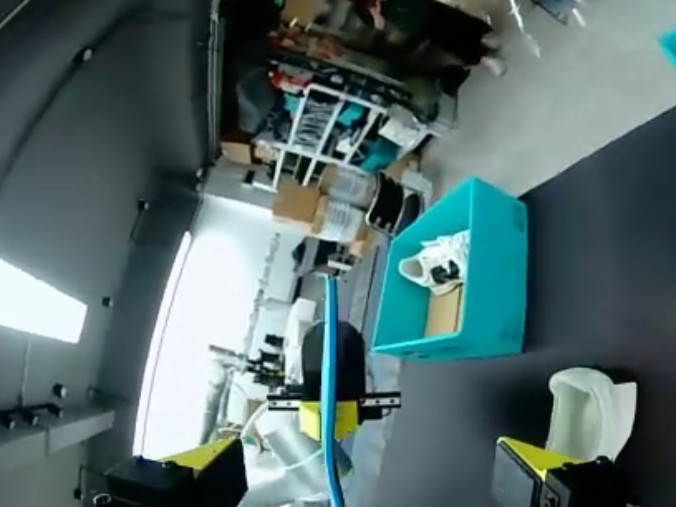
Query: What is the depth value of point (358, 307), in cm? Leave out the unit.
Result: 154.6
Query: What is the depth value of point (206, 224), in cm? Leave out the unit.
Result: 493.5
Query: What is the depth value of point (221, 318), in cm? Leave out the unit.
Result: 452.9
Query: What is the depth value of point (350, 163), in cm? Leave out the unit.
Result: 422.7
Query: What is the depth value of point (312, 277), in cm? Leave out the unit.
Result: 430.2
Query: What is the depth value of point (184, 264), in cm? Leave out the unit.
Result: 466.7
